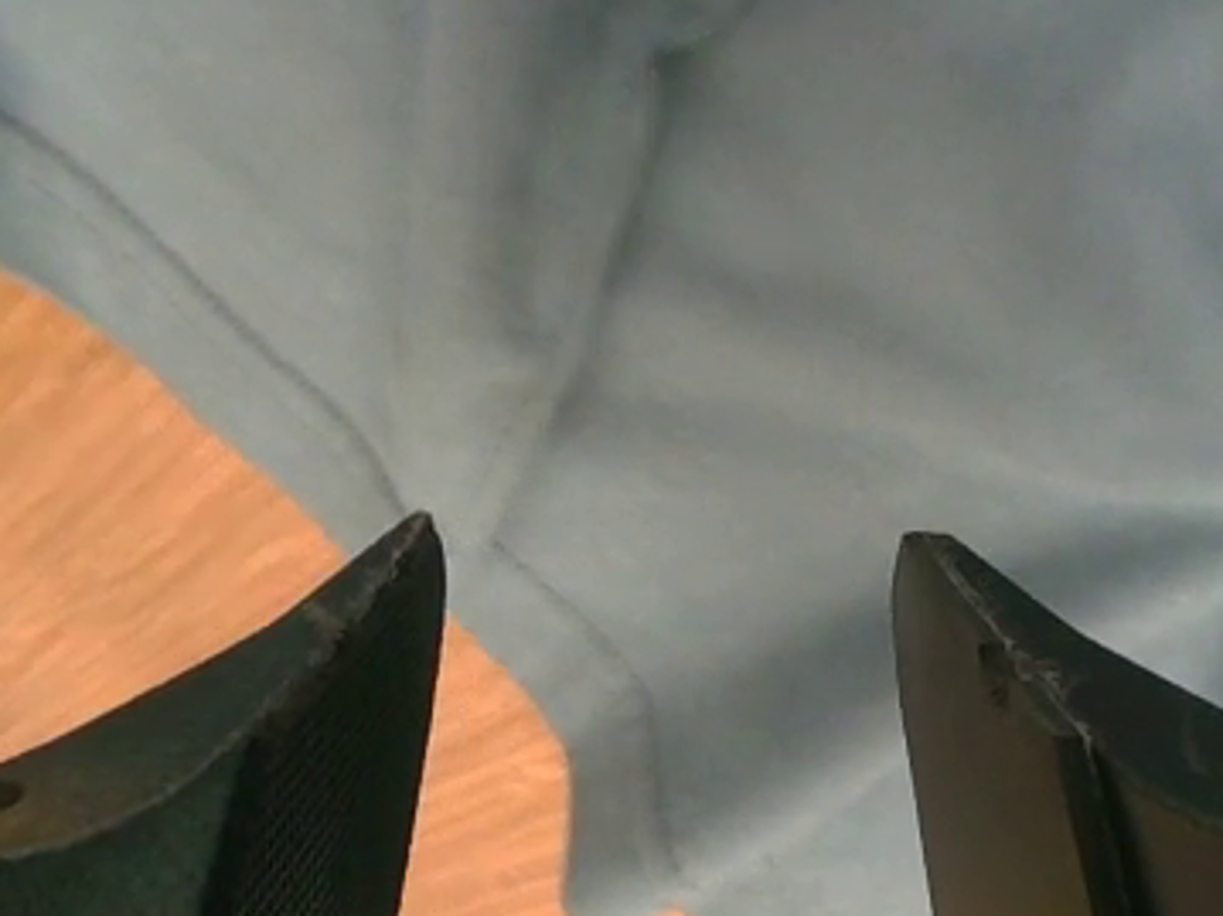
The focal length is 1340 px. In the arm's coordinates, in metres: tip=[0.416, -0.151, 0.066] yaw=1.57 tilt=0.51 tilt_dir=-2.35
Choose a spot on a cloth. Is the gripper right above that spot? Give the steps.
Cloth: at (710, 76)
Spot straight below the gripper: (811, 352)
Gap right in the picture: about -0.015 m
Gap up in the picture: about 0.039 m
Picture right, in the arm's axes = (cos(yaw), sin(yaw)) = (cos(1.57), sin(1.57)) = (0.001, 1.000)
Picture up, in the arm's axes = (-sin(yaw), cos(yaw)) = (-1.000, 0.001)
Move = gap right * picture right + gap up * picture up = -0.015 * (0.001, 1.000) + 0.039 * (-1.000, 0.001) = (-0.039, -0.015) m
Target = tip + move = (0.416, -0.151) + (-0.039, -0.015) = (0.377, -0.166) m
Distance to move = sqrt((-0.039)^2 + (-0.015)^2) = 0.042 m
Lined up (within 0.02 m)? 0.042 >= 0.02, so no
